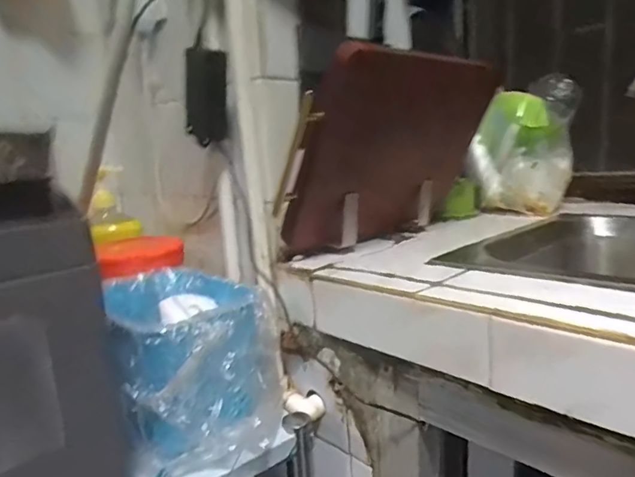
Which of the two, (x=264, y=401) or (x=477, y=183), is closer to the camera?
(x=264, y=401)

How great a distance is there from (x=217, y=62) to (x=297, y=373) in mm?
408

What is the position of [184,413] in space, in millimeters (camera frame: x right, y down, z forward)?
(-122, 160, 433)

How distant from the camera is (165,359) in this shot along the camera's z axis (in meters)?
0.438

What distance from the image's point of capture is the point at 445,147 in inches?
26.29

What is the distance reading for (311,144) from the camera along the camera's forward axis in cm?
51.1

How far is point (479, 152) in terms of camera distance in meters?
0.838

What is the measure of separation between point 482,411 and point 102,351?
0.345 meters

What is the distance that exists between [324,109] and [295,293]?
0.718ft

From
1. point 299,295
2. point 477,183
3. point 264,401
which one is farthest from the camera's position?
point 477,183

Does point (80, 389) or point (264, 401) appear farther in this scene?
point (264, 401)

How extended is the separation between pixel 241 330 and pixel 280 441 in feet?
0.427

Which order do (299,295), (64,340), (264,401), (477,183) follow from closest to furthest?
1. (64,340)
2. (264,401)
3. (299,295)
4. (477,183)

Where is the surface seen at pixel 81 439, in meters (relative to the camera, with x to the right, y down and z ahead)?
(-0.200, 0.171, 0.403)

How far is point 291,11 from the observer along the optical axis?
22.01 inches

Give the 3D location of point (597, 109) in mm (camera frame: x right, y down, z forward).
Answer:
(561, -257, 948)

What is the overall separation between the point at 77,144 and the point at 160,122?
209 millimetres

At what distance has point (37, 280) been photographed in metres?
0.334

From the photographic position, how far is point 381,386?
520 millimetres

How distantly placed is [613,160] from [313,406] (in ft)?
2.620

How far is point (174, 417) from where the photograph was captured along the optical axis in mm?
426

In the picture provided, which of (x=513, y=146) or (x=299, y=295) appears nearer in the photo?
(x=299, y=295)

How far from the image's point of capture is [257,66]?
553 mm
